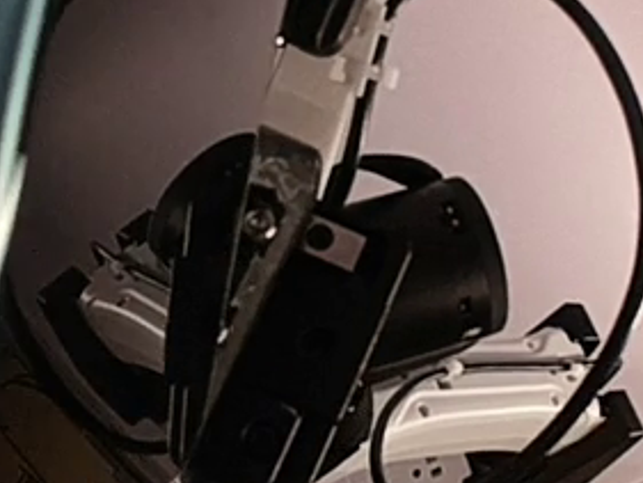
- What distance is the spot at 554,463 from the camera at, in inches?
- 17.1 inches.
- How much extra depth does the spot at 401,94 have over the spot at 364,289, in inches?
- 22.1 inches.
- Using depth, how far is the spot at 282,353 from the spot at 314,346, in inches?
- 0.3 inches.
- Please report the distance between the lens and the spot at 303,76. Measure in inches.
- 6.9 inches.
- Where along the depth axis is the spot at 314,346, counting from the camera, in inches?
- 6.5 inches.
